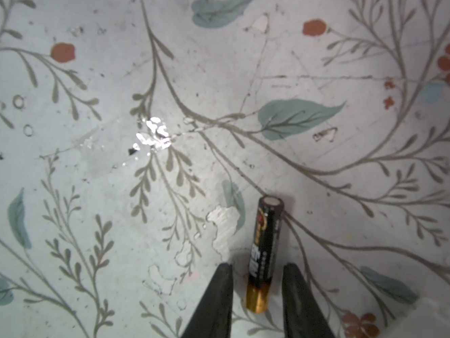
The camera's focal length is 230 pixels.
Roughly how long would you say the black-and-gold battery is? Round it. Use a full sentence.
End to end, the black-and-gold battery spans about 4 cm.
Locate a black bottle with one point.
I'd need a view that shows the black bottle, and this one doesn't.
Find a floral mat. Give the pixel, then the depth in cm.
111,55, 9 cm
